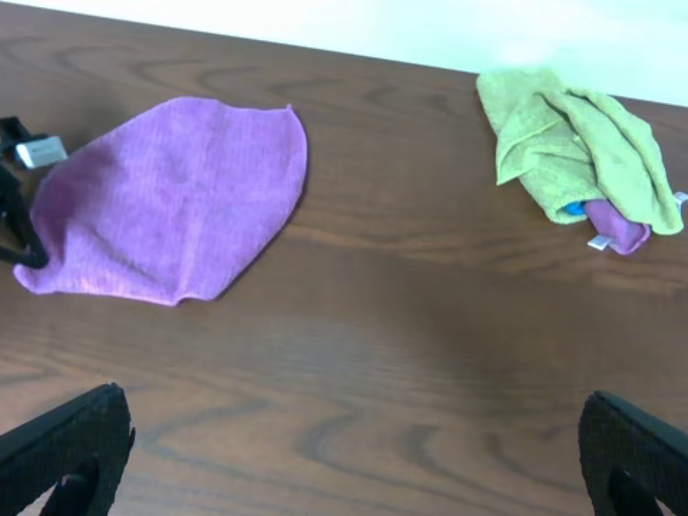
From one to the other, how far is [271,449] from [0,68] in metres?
0.620

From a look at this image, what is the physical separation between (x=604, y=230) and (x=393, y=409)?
0.327m

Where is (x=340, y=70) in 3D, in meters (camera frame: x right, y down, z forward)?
(-0.005, -0.275, 0.679)

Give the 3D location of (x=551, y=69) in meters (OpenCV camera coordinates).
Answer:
(0.303, -0.276, 0.672)

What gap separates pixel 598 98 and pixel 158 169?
54.3 centimetres

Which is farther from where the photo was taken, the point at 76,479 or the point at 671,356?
the point at 671,356

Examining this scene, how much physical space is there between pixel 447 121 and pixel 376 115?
0.328 feet

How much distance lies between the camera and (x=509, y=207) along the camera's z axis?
57.2cm

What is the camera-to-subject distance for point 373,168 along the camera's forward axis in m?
0.586

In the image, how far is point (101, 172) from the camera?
54.3 centimetres

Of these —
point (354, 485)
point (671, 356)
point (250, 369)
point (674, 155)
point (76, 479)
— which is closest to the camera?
point (76, 479)

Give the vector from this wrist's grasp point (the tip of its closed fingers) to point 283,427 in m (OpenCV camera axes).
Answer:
(-0.056, 0.118, 0.324)

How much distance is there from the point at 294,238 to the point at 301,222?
0.075 feet

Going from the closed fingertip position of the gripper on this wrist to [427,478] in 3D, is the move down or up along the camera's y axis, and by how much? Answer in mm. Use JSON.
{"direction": "down", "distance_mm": 159}

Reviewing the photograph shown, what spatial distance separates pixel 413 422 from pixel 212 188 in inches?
13.38

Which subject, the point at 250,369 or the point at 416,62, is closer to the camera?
the point at 250,369

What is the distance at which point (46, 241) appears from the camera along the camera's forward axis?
48.9cm

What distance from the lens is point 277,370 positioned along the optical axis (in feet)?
1.458

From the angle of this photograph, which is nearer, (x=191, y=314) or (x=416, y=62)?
(x=191, y=314)

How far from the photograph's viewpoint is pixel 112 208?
0.520 m

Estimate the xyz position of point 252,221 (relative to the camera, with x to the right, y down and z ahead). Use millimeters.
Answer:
(-101, -41, 519)

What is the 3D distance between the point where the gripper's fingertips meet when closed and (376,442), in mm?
350

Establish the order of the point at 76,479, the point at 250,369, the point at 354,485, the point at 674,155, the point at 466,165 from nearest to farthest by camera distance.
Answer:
the point at 76,479 → the point at 354,485 → the point at 250,369 → the point at 466,165 → the point at 674,155

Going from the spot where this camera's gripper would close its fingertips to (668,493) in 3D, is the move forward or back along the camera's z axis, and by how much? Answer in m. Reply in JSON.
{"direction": "back", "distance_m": 0.026}

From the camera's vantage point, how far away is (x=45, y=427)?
7.3 cm

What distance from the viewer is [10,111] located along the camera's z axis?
0.586 m

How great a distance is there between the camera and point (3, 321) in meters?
0.447
